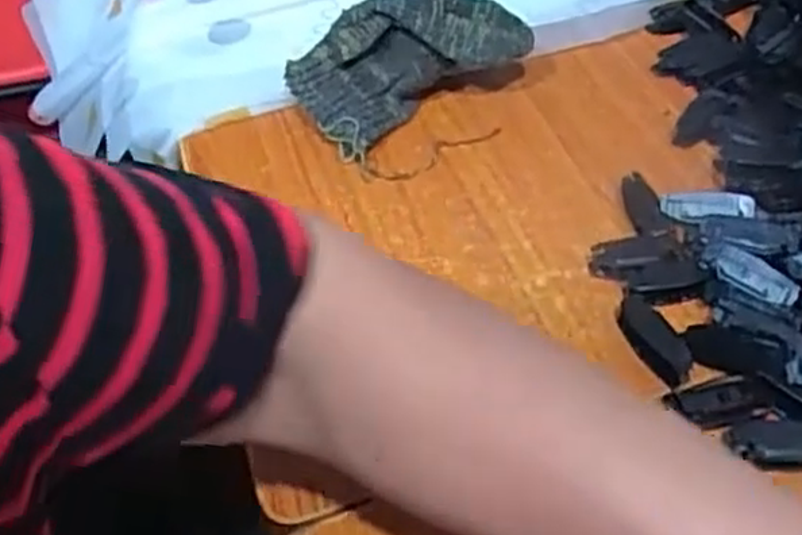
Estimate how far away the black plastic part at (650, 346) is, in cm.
45.2
